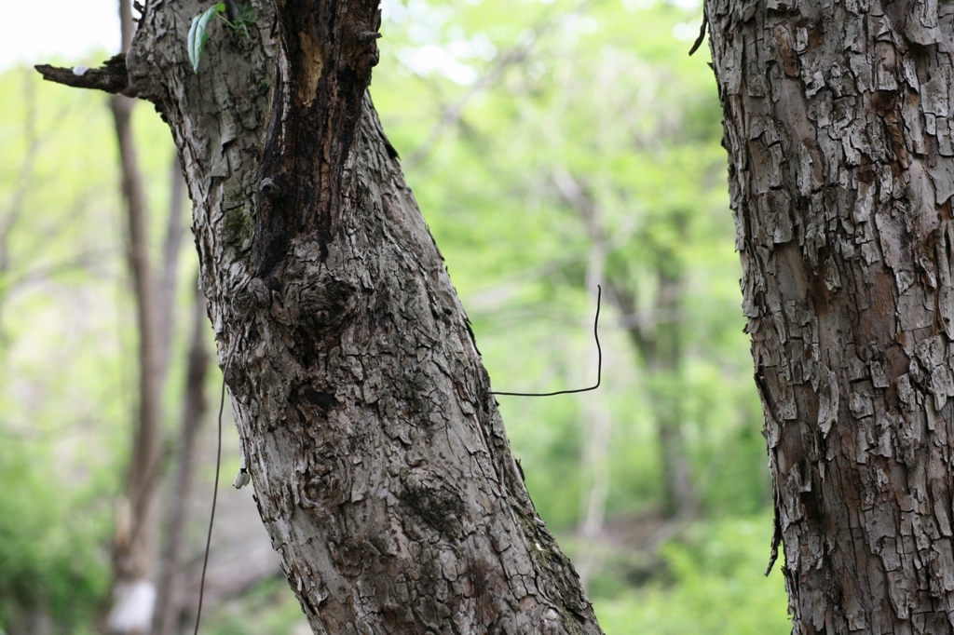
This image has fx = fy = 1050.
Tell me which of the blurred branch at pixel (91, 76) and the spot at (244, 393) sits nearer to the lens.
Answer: the spot at (244, 393)
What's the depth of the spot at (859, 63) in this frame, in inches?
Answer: 37.9 inches
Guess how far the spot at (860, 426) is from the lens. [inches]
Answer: 37.7 inches
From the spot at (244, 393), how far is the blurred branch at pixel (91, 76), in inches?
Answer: 16.2 inches
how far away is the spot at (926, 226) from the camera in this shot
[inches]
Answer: 37.4 inches
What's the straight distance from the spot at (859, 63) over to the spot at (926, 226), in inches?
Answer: 6.3 inches
